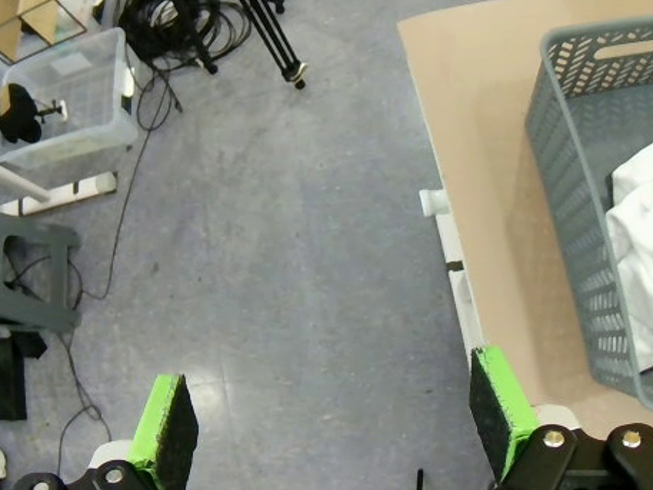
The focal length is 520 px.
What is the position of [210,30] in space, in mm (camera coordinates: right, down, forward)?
(-389, -709, 1593)

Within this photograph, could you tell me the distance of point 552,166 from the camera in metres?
0.418

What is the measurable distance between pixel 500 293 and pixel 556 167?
0.124 m

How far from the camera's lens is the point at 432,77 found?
504 mm

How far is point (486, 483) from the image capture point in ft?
3.970

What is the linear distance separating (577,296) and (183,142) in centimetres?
134.3

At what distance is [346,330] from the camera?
134.1 cm

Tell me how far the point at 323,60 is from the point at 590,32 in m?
1.223

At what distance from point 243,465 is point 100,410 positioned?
48.3cm

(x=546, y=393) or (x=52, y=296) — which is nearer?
(x=546, y=393)

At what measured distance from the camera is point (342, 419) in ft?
4.275

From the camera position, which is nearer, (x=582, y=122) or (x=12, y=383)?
(x=582, y=122)

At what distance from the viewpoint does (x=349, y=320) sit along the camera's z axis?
134.5cm

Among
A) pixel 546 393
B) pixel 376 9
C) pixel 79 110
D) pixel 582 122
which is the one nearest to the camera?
pixel 546 393

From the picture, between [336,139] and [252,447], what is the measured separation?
34.98 inches

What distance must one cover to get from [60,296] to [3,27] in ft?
3.143

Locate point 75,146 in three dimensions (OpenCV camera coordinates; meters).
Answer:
(-0.817, -0.311, 1.523)

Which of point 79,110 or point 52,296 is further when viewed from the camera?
point 79,110

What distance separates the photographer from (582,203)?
1.191 ft

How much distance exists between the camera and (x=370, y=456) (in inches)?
50.13

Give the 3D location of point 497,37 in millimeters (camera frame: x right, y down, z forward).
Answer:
(182, -219, 500)

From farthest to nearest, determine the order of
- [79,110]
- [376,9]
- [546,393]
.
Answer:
[79,110] > [376,9] > [546,393]

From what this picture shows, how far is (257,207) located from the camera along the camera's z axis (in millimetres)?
1446
